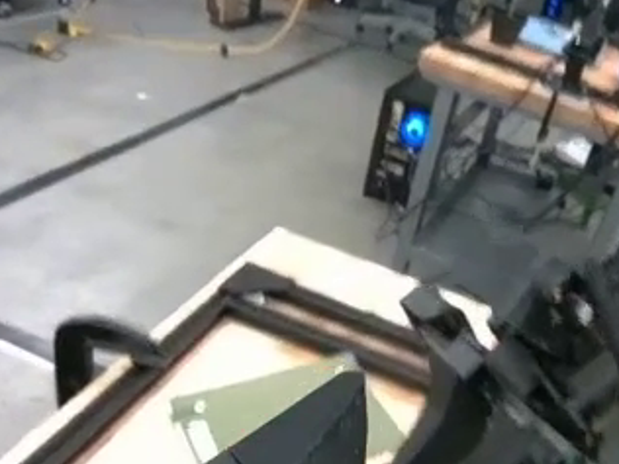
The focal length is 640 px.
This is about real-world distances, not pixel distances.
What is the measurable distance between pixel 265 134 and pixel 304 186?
1.719ft

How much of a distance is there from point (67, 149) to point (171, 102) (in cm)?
72.2

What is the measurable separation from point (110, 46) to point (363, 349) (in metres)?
3.588

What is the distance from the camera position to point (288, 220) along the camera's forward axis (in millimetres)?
2583

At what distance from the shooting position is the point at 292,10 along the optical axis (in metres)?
5.044

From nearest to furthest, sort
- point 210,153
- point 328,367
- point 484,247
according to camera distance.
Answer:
point 328,367 < point 484,247 < point 210,153

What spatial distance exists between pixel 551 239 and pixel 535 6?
0.970 m

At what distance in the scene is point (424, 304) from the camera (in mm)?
322

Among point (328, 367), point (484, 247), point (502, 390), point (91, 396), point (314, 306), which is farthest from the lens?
point (484, 247)

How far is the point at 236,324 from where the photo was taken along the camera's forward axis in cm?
68.1

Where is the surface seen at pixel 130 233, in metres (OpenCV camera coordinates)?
(-0.597, 0.013, 2.339)

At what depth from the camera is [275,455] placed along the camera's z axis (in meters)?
0.074

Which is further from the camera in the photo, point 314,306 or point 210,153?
point 210,153

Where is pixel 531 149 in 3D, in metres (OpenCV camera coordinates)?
(1.111, -0.419, 3.082)

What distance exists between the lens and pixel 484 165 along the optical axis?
3.019 meters

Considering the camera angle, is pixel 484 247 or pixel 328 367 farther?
pixel 484 247

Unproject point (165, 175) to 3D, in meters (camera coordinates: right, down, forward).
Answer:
(-0.559, -0.221, 2.738)

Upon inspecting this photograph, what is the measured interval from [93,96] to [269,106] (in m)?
0.837

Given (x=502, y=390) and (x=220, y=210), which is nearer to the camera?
(x=502, y=390)

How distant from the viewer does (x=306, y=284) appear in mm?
763

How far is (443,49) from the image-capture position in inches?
75.04

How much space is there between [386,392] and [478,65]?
4.742 feet

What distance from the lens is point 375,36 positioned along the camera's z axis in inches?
196.82
